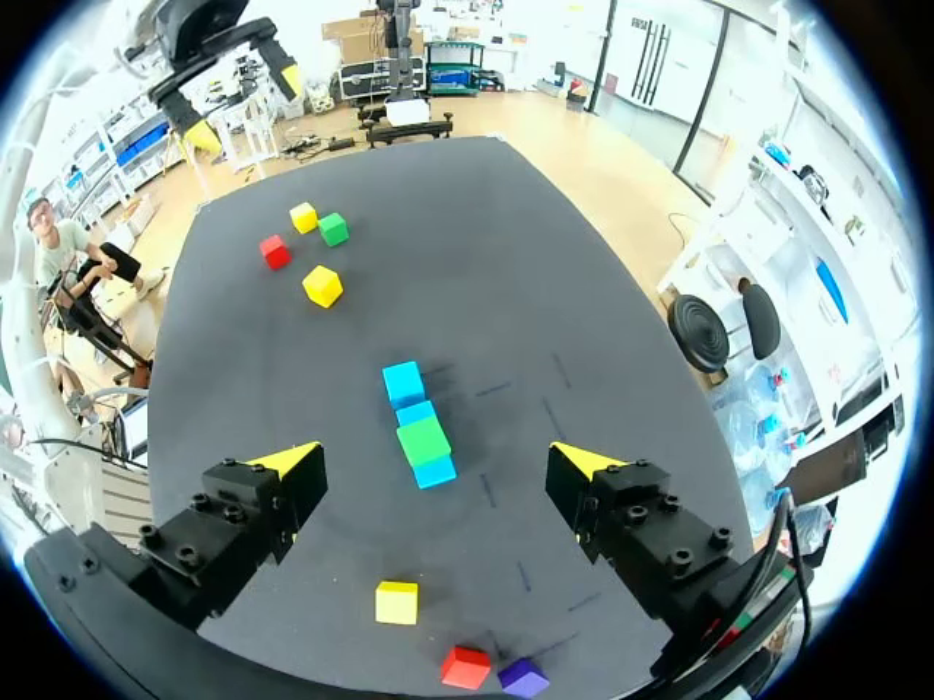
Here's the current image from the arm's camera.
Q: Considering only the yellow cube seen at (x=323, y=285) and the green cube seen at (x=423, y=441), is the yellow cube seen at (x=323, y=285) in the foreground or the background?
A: the background
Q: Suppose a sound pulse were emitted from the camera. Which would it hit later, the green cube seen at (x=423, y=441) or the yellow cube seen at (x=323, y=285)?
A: the yellow cube
